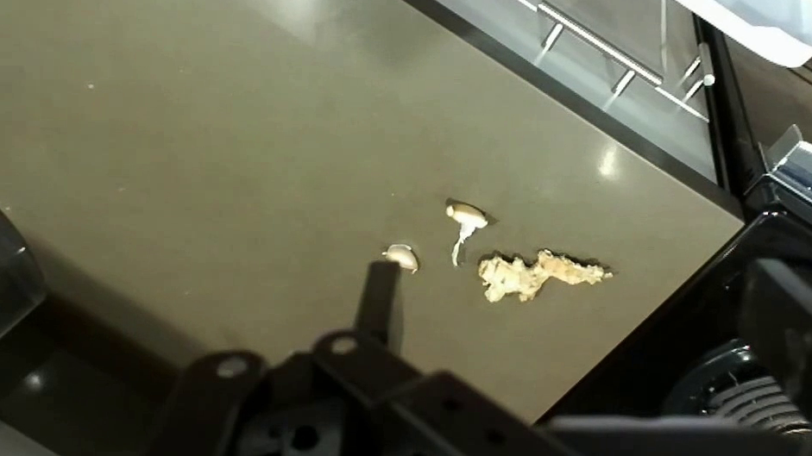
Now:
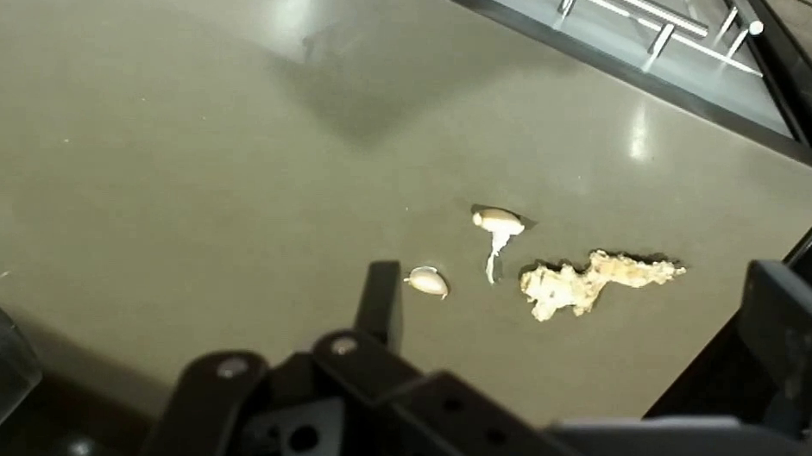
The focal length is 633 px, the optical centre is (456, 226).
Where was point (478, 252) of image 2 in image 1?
[447, 238]
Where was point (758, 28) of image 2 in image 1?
[710, 80]
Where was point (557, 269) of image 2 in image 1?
[510, 261]
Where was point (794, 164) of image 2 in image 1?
[706, 202]
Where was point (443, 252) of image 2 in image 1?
[417, 234]
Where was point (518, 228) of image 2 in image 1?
[482, 222]
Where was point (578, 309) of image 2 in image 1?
[523, 295]
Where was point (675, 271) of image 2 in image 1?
[603, 274]
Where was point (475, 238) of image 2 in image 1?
[446, 226]
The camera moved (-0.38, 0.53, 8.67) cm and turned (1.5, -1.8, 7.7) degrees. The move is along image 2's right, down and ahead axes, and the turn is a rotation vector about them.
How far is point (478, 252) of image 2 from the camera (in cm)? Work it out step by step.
Same point in image 1: (447, 238)
Lens distortion: small
Corrected for the turn = (447, 238) rotated by (-1.5, 1.8, -7.7) degrees = (470, 254)
Disparity in x = 470 - 478 = -8 px, too small to triangulate
Depth ≈ 46.0 cm
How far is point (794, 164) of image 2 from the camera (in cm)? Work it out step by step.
Same point in image 1: (706, 202)
Lens distortion: small
Corrected for the turn = (706, 202) rotated by (-1.5, 1.8, -7.7) degrees = (724, 183)
Disparity in x = 724 - 794 = -70 px
Pixels from centre = 724 - 456 = 268 px
Depth = (focal length * move right - pixels from centre * move ahead) / disparity = (633 * (-0.38) - 268 * 8.67) / (-70) = (-240.54 - 2323.56) / (-70) = -2564.1 / (-70) = 36.6 cm
